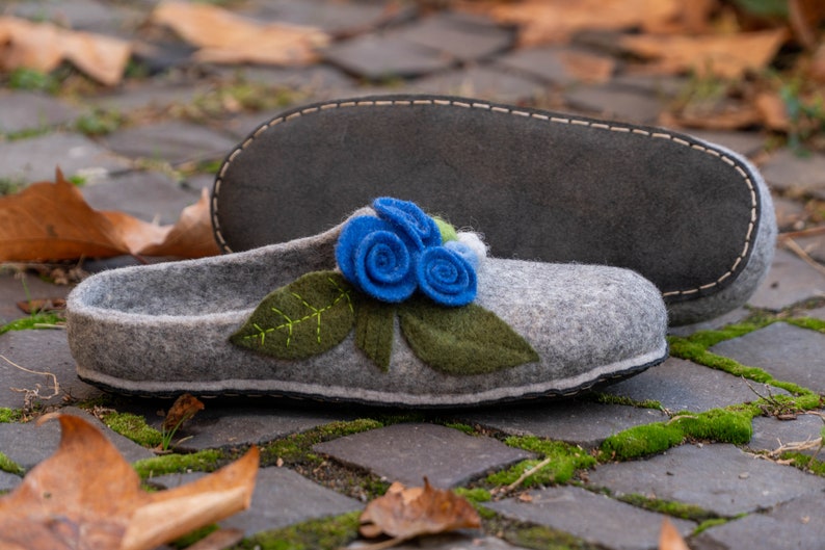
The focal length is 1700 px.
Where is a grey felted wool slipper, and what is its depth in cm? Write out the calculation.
Position in the image: (367, 318)
Edges: (68, 322), (666, 318)
Size in the image = √((666 − 68)² + (322 − 318)²) = 598 px
True size ≈ 25.5 cm
Depth = focal length × true size / size in the image = 1700 × 25.5 / 598 = 72.5 cm
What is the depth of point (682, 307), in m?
0.815
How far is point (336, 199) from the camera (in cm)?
84.0
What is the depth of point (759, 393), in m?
0.766
